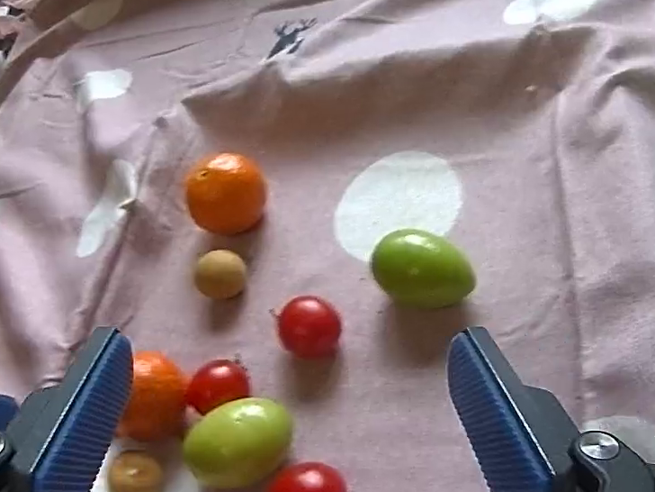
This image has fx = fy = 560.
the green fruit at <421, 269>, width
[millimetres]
41 millimetres.
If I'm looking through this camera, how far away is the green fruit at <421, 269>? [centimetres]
22.4 centimetres.
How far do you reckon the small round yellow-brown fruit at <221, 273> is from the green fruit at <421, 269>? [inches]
4.2 inches.
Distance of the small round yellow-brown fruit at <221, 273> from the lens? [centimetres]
27.9 centimetres.
